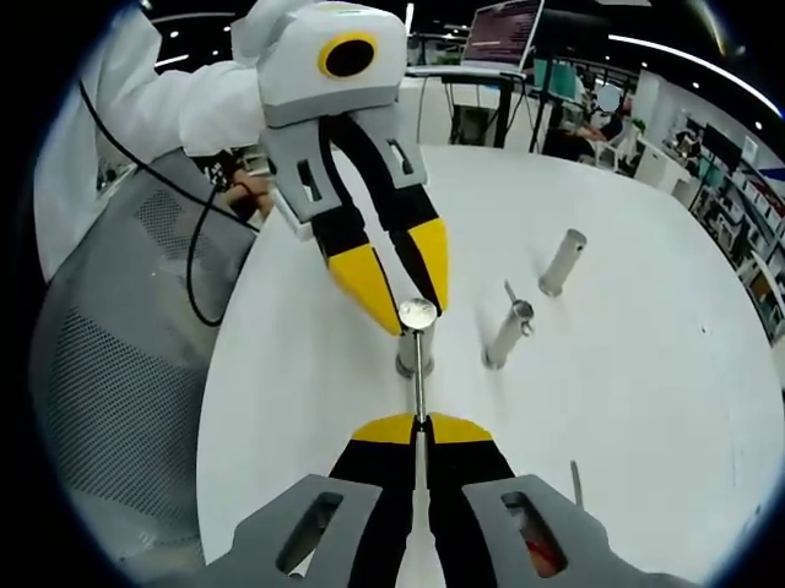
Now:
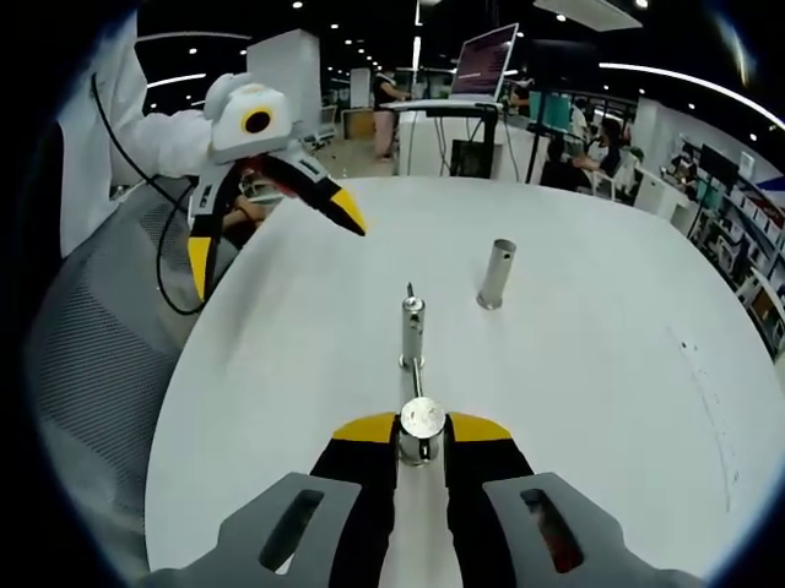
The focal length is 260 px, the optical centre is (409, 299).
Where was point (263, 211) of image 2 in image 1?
[266, 184]
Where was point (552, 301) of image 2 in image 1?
[600, 287]
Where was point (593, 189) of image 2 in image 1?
[596, 158]
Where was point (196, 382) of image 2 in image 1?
[237, 403]
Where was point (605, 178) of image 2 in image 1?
[608, 148]
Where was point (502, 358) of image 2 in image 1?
[569, 347]
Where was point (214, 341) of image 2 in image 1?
[248, 348]
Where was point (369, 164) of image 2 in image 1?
hidden
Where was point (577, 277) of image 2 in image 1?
[615, 261]
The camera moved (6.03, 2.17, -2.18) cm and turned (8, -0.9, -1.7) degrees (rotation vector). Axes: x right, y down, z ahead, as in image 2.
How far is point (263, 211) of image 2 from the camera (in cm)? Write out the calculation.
In image 1: (266, 184)
Lens distortion: too large to triangulate
Depth by eye ≈ 76.1 cm
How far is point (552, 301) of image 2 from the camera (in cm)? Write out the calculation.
In image 1: (600, 287)
Lens distortion: too large to triangulate
Depth by eye ≈ 24.6 cm
